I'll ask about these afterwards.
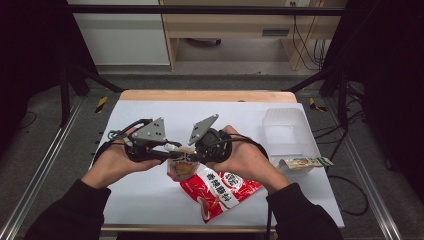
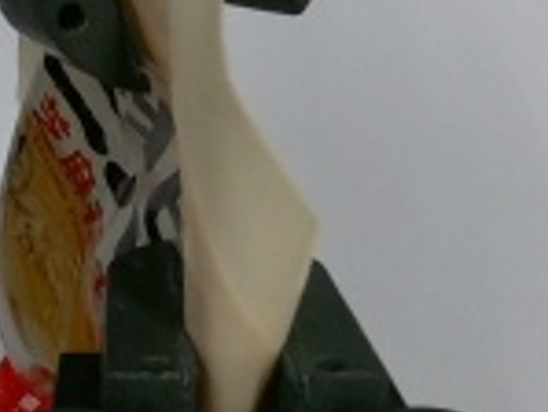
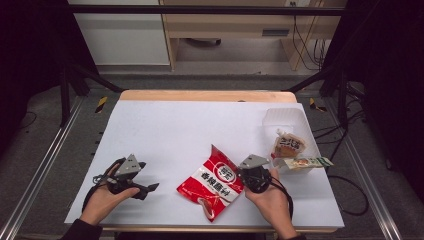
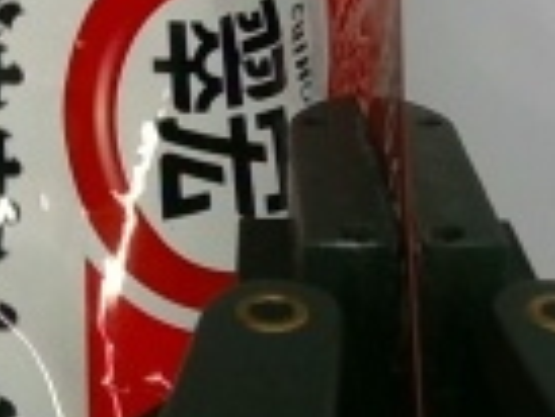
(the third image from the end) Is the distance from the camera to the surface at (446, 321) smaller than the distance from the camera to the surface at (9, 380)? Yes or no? no
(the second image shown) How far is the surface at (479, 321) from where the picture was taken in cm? 32.3 cm
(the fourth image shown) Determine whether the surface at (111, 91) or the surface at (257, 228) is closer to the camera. the surface at (257, 228)
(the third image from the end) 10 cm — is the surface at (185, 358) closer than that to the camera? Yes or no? yes
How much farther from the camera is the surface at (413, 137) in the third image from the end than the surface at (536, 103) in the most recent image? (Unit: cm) 18.3 cm
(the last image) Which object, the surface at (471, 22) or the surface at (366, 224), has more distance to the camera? the surface at (471, 22)
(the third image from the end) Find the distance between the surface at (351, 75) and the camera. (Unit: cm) 35.7 cm
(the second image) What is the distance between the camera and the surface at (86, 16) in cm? 7.2 cm
